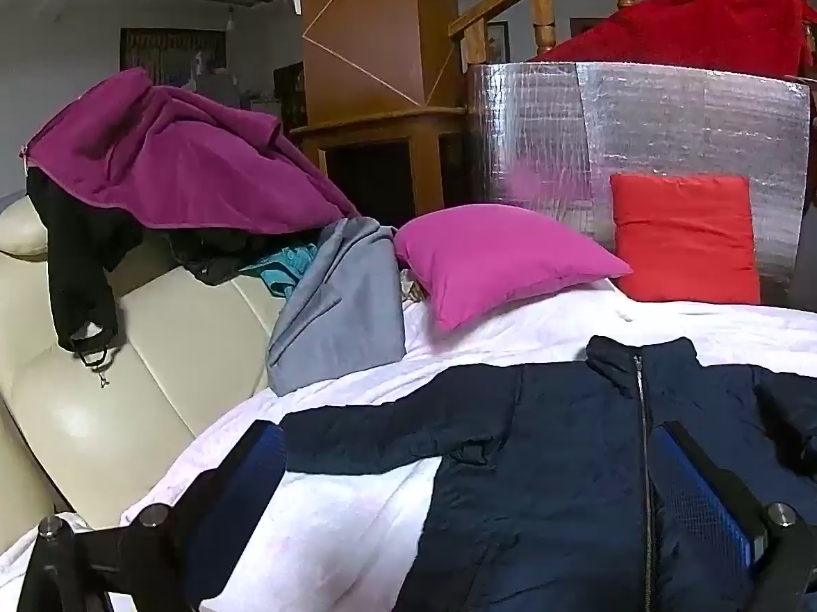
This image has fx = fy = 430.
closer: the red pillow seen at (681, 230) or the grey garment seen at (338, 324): The grey garment.
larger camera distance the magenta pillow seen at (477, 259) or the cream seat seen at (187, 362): The magenta pillow.
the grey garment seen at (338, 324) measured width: 9.2 inches.
